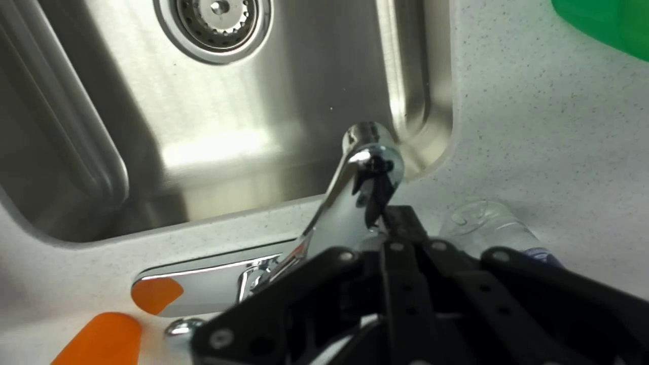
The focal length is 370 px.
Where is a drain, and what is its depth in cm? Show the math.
Pixel: (217, 28)
Endpoints: (165, 31), (267, 31)
Apparent span = 267 - 165 = 102 px
Physical span: about 10.9 cm
Depth = focal length * physical span / apparent span = 370 * 10.9 / 102 = 39.5 cm
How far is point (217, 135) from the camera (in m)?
0.453
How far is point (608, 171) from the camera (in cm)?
33.4
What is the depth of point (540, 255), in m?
0.271
